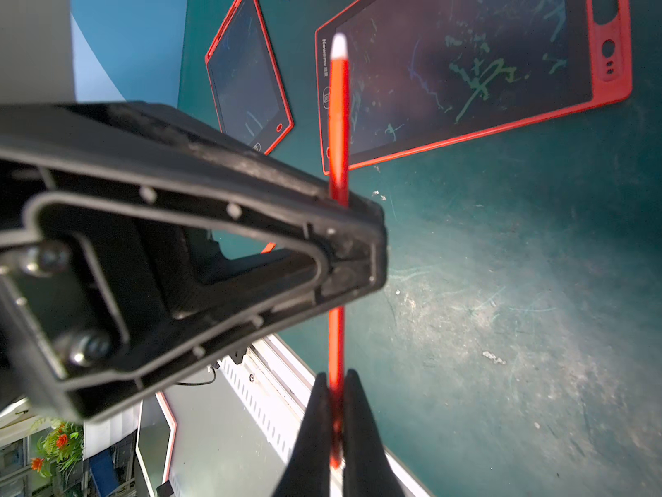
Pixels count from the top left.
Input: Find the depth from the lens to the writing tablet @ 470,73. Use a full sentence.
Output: The distance from the camera to the writing tablet @ 470,73 comes out to 19.4cm.
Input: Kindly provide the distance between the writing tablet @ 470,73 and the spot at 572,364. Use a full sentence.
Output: A string stretched from the writing tablet @ 470,73 to the spot at 572,364 would measure 18.8cm.
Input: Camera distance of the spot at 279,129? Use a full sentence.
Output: Looking through the camera, the spot at 279,129 is about 32.8cm away.
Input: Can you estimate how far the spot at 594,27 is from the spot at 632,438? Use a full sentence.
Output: The spot at 632,438 and the spot at 594,27 sit about 21.4cm from each other.
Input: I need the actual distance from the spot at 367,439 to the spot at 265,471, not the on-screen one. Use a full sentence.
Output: In the real scene, the spot at 367,439 and the spot at 265,471 are separated by 39.5cm, point to point.
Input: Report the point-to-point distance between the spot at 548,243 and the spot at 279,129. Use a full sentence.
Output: The 3D distance between the spot at 548,243 and the spot at 279,129 comes to 28.2cm.
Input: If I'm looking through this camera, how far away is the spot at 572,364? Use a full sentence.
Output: The distance from the camera to the spot at 572,364 comes out to 17.0cm.
